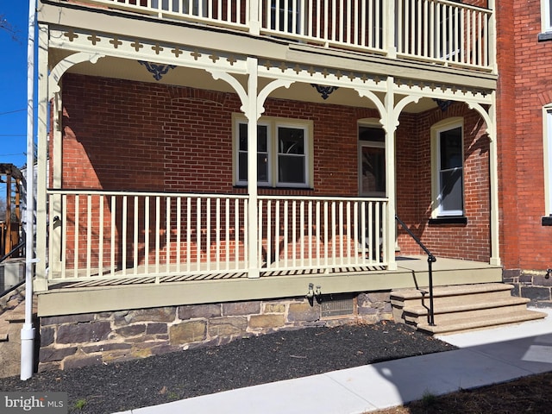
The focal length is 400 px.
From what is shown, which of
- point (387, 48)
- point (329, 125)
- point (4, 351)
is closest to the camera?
point (4, 351)

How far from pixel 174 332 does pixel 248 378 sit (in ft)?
4.10

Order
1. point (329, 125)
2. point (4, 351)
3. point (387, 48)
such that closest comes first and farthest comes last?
point (4, 351)
point (387, 48)
point (329, 125)

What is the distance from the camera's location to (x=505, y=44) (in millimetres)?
7043

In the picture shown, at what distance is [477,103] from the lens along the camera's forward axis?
22.6 feet

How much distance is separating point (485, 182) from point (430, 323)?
3.10 meters

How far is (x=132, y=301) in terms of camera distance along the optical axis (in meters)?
4.73

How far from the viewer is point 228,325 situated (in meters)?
5.19

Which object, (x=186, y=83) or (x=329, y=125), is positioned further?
(x=329, y=125)

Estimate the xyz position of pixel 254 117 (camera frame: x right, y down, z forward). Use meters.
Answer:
(-0.30, -1.24, 5.52)

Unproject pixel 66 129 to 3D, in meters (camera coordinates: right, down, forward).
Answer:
(-3.30, -1.22, 6.29)

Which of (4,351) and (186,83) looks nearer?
(4,351)

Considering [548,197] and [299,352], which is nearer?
[299,352]

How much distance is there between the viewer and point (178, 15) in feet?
17.4

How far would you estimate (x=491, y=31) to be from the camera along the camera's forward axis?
711cm

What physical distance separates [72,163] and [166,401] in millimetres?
4219

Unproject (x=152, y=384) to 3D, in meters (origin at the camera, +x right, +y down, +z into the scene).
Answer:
(-1.26, 1.81, 4.07)

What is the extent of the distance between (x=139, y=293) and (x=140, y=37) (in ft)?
10.4

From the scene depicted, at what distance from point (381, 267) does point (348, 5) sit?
4.08m

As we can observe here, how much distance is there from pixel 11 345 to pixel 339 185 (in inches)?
234

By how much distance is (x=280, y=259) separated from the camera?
725cm

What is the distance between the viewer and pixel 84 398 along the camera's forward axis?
3777 millimetres

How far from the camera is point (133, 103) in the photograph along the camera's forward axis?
21.9 ft
